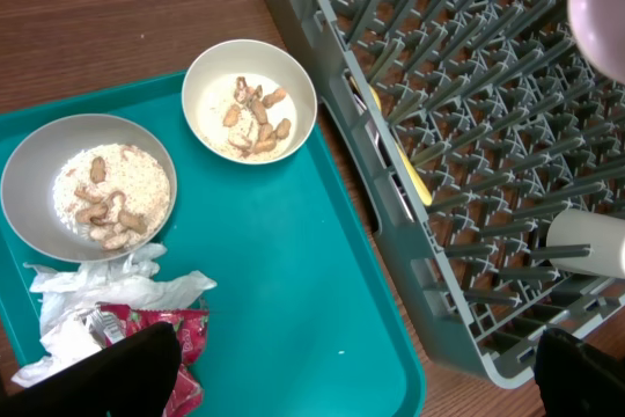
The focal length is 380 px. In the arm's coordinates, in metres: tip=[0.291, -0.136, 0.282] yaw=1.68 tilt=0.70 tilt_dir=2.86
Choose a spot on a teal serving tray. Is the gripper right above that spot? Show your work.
Teal serving tray: pixel (309, 355)
Going straight down, the gripper lands at: (266, 294)
Error right in the picture: about 0.044 m
Error up in the picture: about -0.058 m
Picture right, in the arm's axes = (cos(yaw), sin(yaw)) = (cos(1.68), sin(1.68)) = (-0.109, 0.994)
Picture up, in the arm's axes = (-sin(yaw), cos(yaw)) = (-0.994, -0.109)
Move = error right * picture right + error up * picture up = 0.044 * (-0.109, 0.994) + (-0.058) * (-0.994, -0.109) = (0.053, 0.050) m
New position = tip + move = (0.291, -0.136) + (0.053, 0.050) = (0.344, -0.086) m
Distance to move = sqrt(0.053^2 + 0.050^2) = 0.073 m
Lined up (within 0.02 m)? 0.073 >= 0.02, so no
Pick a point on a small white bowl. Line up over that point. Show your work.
Small white bowl: pixel (240, 57)
Going straight down, the gripper lands at: (266, 294)
Error right in the picture: about -0.040 m
Error up in the picture: about 0.226 m
Picture right, in the arm's axes = (cos(yaw), sin(yaw)) = (cos(1.68), sin(1.68)) = (-0.109, 0.994)
Picture up, in the arm's axes = (-sin(yaw), cos(yaw)) = (-0.994, -0.109)
Move = error right * picture right + error up * picture up = -0.040 * (-0.109, 0.994) + 0.226 * (-0.994, -0.109) = (-0.220, -0.064) m
New position = tip + move = (0.291, -0.136) + (-0.220, -0.064) = (0.071, -0.200) m
Distance to move = sqrt((-0.220)^2 + (-0.064)^2) = 0.229 m
Lined up before moving (within 0.02 m)? 0.229 >= 0.02, so no
